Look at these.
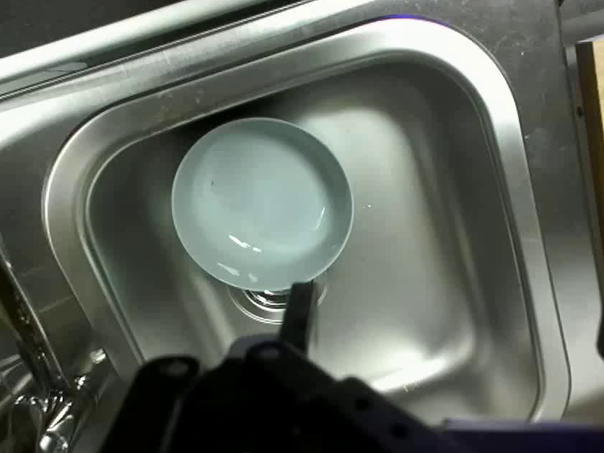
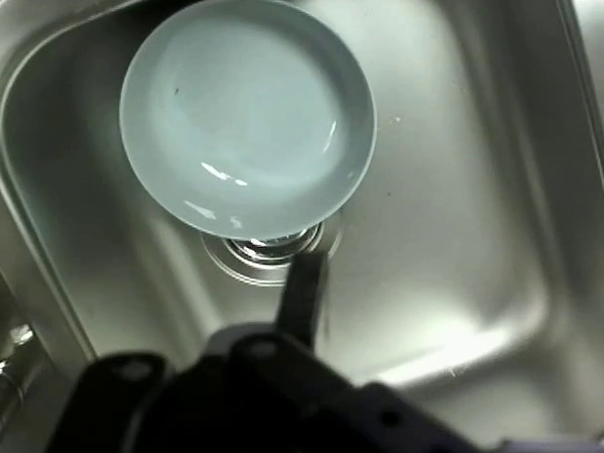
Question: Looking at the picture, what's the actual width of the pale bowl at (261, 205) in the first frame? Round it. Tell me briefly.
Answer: Close to 18 cm.

